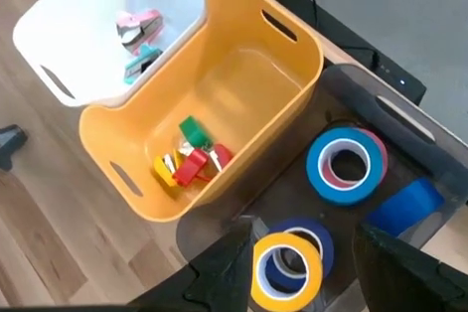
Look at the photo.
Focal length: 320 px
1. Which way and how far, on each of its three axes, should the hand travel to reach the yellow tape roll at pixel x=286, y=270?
Left 0.2 centimetres, down 11.6 centimetres, forward 13.5 centimetres.
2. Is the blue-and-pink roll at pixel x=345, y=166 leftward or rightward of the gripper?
Right.
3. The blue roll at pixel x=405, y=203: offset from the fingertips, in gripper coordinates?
Right 8.3 centimetres, down 4.4 centimetres, forward 11.8 centimetres.
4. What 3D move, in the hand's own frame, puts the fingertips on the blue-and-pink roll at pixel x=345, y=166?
Right 5.2 centimetres, down 3.9 centimetres, forward 18.7 centimetres.
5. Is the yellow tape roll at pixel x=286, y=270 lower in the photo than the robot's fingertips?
Yes.
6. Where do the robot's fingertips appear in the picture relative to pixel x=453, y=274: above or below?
Above.
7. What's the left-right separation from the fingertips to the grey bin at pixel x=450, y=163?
Right 12.0 centimetres.
